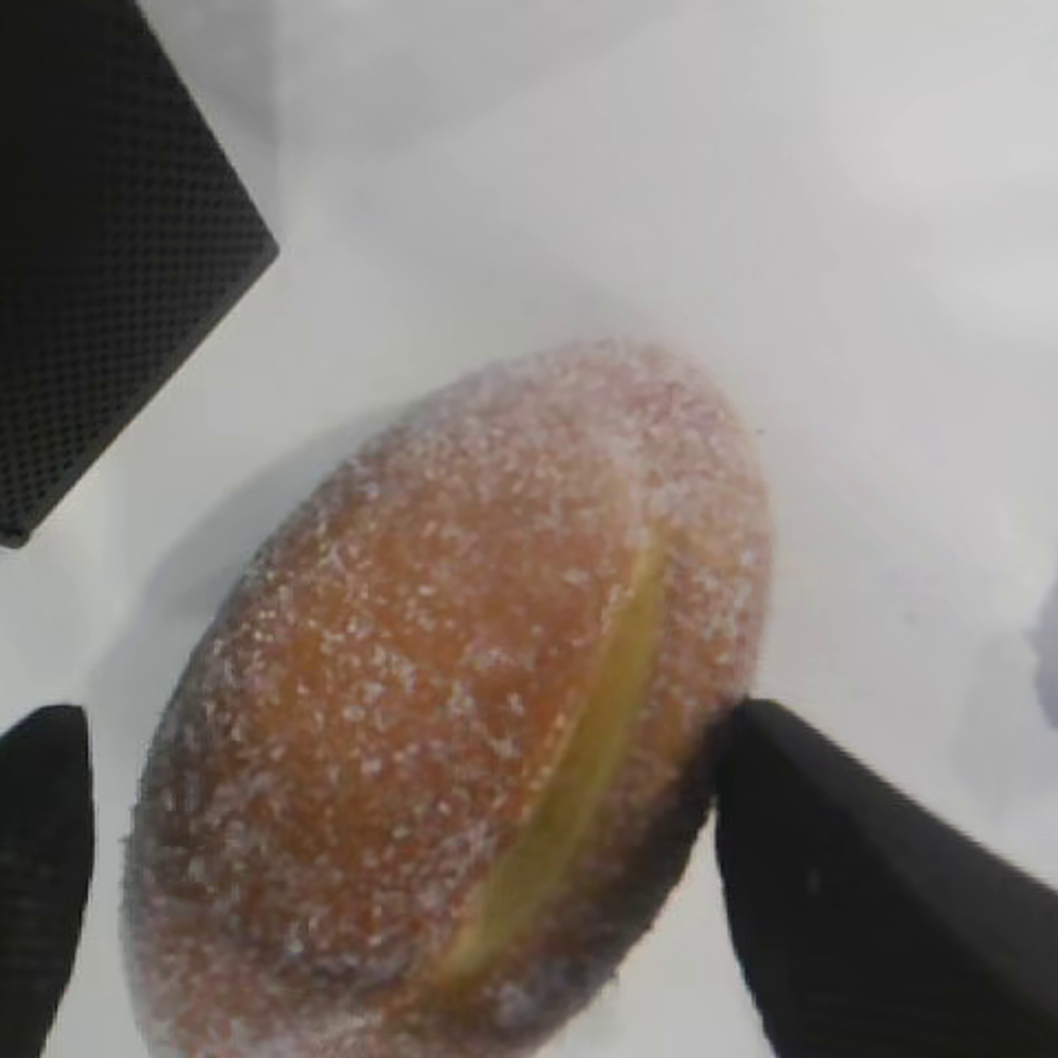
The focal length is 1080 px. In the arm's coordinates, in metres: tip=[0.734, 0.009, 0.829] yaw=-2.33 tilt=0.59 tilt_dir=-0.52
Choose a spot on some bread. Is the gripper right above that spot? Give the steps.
Bread: pixel (417, 816)
Going straight down, the gripper lands at: (403, 778)
Gap right in the image ≈ 0.003 m
Gap up in the image ≈ -0.003 m
Image right, in the arm's axes = (cos(yaw), sin(yaw)) = (cos(-2.33), sin(-2.33)) = (-0.688, -0.725)
Image up, in the arm's axes = (-sin(yaw), cos(yaw)) = (0.725, -0.688)
Move = gap right × image right + gap up × image up = 0.003 × (-0.688, -0.725) + (-0.003) × (0.725, -0.688) = (-0.004, 0.000) m
New position = tip + move = (0.734, 0.009) + (-0.004, 0.000) = (0.730, 0.009) m
Length of the move = √((-0.004)² + 0.000²) = 0.004 m
Lined up (within 0.02 m)? 0.004 < 0.02, so yes
